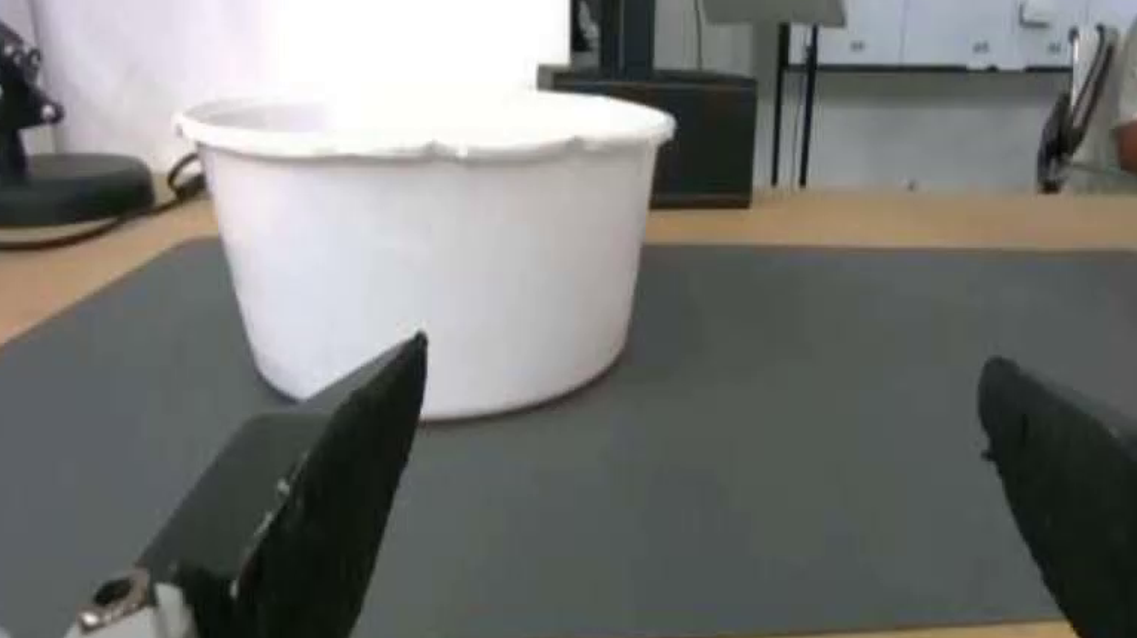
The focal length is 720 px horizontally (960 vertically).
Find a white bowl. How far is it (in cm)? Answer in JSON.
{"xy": [475, 224], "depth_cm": 28.4}
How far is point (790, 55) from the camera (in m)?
2.74
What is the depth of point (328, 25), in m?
0.76
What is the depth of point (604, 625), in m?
0.22
